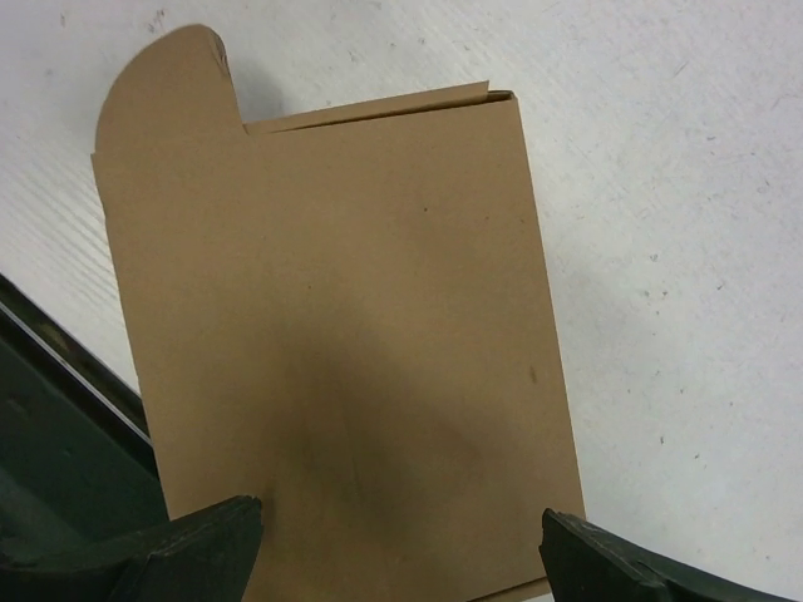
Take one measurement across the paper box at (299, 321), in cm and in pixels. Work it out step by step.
Real span ≈ 13.2 cm
Edge pixels: (131, 349), (546, 281)
Span in pixels = √((546 − 131)² + (349 − 281)²) = 421 px
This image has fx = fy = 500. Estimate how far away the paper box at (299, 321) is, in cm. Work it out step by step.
Distance = focal length × real span ÷ span in pixels = 500 × 13.2 ÷ 421 = 15.7 cm
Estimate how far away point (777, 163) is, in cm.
23.7
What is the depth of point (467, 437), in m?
0.164
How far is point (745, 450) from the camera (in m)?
0.243
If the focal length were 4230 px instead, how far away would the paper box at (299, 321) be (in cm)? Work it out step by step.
Distance = focal length × real span ÷ span in pixels = 4230 × 13.2 ÷ 421 = 132.6 cm
